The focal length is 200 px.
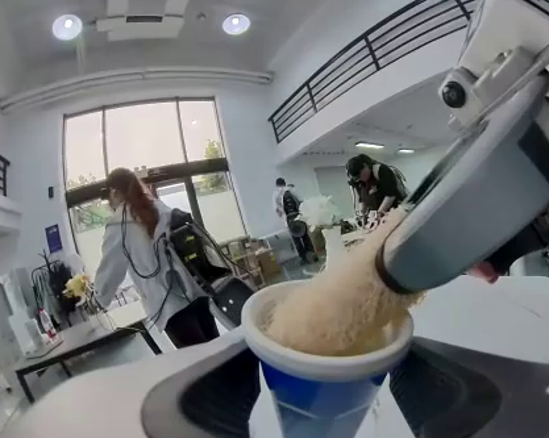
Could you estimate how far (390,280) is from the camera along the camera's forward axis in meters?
0.058

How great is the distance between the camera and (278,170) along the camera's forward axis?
5.143 metres

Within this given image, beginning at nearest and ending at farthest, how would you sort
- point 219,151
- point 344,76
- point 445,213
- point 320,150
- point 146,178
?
point 445,213
point 344,76
point 146,178
point 219,151
point 320,150

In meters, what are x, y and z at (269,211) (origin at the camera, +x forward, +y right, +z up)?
(4.877, -0.131, 0.193)

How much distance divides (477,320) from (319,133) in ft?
13.263

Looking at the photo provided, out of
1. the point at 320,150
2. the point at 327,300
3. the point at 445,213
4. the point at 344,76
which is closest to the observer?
the point at 445,213

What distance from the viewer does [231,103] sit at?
4.750 m

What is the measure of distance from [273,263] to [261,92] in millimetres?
4501

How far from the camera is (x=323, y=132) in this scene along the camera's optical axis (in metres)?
3.659

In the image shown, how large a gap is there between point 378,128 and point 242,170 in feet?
11.183

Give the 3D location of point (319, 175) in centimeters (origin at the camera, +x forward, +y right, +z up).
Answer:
(575.9, 129.0, 131.1)

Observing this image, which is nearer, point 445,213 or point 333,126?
point 445,213

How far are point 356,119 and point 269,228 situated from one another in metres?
3.017

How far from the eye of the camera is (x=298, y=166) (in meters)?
5.419

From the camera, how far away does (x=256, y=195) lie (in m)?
4.795

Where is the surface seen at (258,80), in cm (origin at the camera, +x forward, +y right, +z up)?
(484.9, -54.9, 362.9)

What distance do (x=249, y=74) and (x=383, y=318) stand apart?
19.260 ft

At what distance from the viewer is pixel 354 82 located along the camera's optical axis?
2967 mm

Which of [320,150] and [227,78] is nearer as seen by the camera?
[227,78]

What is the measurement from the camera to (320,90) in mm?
3597

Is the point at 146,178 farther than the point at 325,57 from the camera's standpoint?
Yes

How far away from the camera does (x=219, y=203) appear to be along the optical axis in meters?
4.646

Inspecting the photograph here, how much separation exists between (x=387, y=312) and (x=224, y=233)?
4676mm
